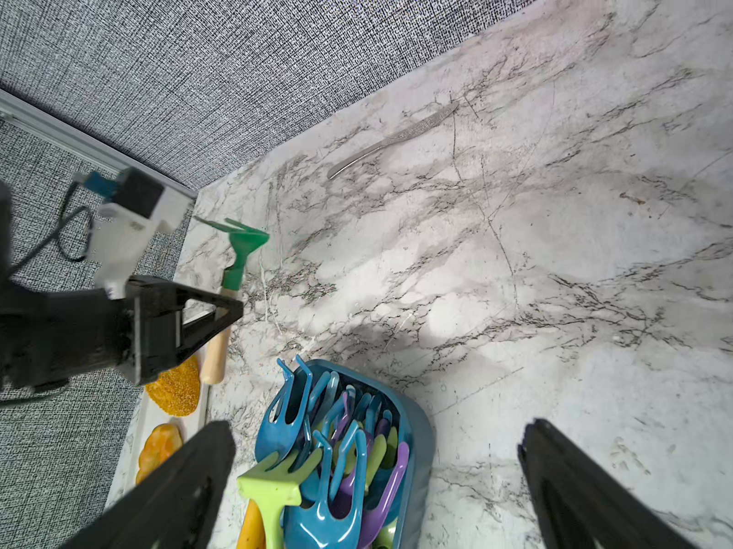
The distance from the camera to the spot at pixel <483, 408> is twenty-eight centimetres.
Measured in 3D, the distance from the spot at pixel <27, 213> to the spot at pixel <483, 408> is ninety-five centimetres.
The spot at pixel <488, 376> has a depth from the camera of twenty-eight centimetres.
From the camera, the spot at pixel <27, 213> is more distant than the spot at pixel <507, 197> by thirty-six centimetres.
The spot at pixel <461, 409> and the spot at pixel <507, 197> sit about twenty-one centimetres from each other.
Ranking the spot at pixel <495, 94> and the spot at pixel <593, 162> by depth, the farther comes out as the spot at pixel <495, 94>.
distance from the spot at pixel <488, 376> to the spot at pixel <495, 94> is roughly thirty-one centimetres
